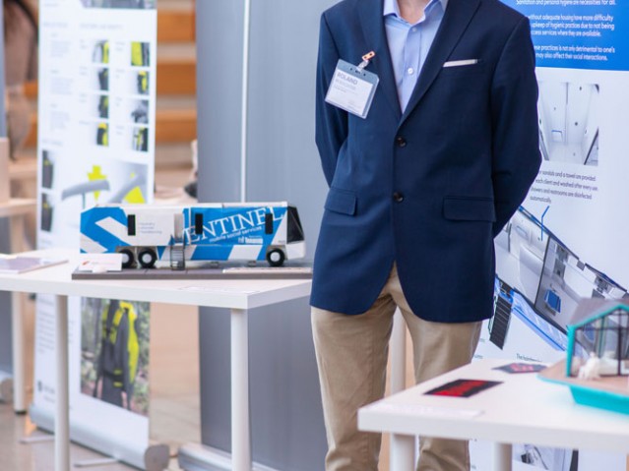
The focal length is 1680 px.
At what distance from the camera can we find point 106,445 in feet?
19.3

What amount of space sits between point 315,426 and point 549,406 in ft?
8.44

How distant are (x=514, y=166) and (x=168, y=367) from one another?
471 centimetres

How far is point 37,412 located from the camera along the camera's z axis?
6.46 meters

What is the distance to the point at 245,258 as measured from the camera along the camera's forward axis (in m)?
4.45

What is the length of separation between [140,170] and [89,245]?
1.17m

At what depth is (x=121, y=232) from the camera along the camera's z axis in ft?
14.6

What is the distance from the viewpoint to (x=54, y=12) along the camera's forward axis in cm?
617

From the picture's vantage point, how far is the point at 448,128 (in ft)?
11.2

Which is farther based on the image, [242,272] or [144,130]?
[144,130]

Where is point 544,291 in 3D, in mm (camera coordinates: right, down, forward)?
(568, 138, 4132)

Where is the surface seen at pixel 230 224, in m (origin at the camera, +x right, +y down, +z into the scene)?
(-0.22, -0.03, 4.42)

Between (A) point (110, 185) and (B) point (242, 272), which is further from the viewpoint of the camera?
(A) point (110, 185)

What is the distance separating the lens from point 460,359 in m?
3.52

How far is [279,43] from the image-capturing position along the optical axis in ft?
16.9

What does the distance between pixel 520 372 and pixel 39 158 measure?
3694 mm

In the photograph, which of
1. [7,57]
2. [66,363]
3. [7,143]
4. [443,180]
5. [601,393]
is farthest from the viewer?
[7,57]

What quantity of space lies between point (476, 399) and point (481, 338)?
66.9 inches

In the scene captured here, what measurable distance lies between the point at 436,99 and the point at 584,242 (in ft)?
2.43

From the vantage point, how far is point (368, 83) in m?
3.52

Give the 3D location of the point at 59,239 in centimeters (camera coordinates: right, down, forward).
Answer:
(-95, 1, 627)

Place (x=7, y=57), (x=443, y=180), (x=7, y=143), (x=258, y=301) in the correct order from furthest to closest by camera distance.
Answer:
(x=7, y=57) → (x=7, y=143) → (x=258, y=301) → (x=443, y=180)

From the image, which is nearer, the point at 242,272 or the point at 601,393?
the point at 601,393
